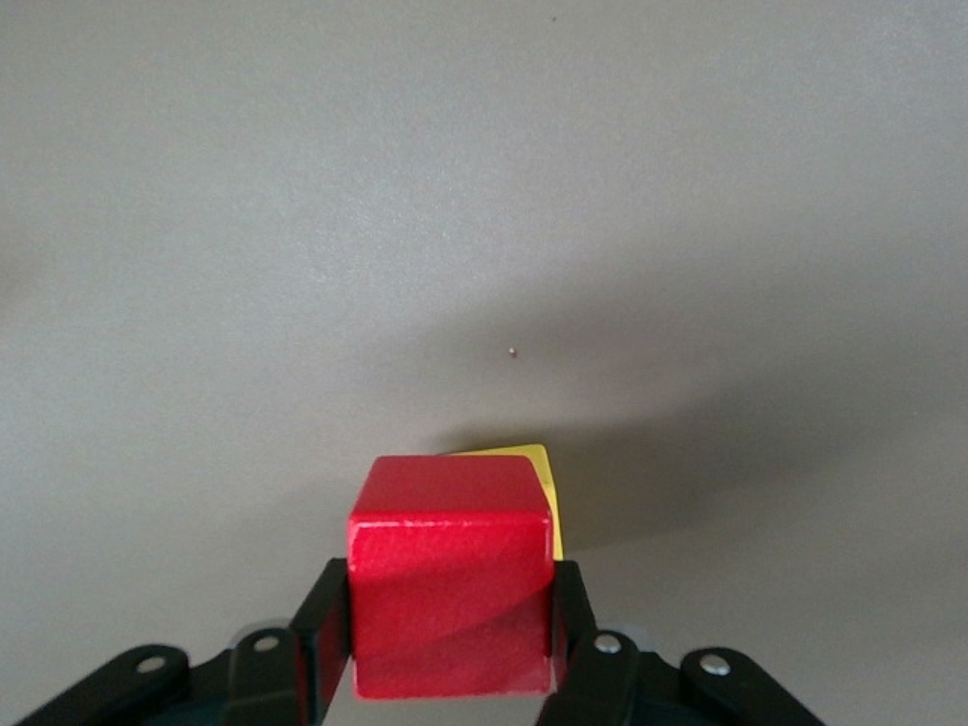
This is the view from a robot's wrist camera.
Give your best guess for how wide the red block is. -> roughly 50 millimetres
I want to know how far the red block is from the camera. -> roughly 145 millimetres
